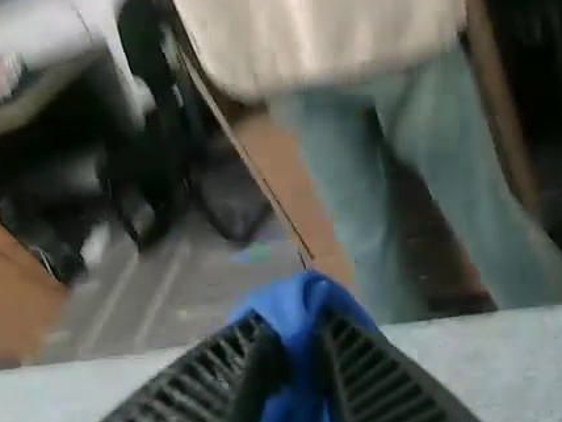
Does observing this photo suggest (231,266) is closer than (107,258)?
Yes

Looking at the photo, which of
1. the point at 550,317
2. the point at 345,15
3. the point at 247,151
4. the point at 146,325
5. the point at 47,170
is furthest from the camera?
the point at 47,170

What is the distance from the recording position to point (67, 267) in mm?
2195

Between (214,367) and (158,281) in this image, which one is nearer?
(214,367)

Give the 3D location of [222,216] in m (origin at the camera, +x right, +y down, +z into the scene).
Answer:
(-0.195, 0.018, 2.018)

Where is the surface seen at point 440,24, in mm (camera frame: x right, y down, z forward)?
(195, -228, 719)

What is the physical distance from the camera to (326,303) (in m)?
0.129

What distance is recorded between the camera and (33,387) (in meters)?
0.644

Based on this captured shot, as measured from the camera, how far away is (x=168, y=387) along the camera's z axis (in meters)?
0.101

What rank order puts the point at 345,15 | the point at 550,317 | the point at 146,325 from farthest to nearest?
the point at 146,325 > the point at 345,15 > the point at 550,317

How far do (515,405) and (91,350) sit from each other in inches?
66.80

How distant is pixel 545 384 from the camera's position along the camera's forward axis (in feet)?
1.221

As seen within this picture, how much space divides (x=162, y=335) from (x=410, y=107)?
3.907ft

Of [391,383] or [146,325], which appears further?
[146,325]

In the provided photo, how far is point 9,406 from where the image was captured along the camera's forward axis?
2.100 feet

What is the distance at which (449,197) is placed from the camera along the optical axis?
900 millimetres

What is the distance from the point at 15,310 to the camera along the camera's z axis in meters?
1.993

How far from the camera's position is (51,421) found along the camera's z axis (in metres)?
0.591

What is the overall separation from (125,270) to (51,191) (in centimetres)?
40.0

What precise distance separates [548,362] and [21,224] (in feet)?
6.734

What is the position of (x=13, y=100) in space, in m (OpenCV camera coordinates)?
(-0.707, -0.293, 1.654)

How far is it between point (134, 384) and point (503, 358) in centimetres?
34.1

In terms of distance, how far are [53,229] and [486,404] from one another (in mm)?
2040
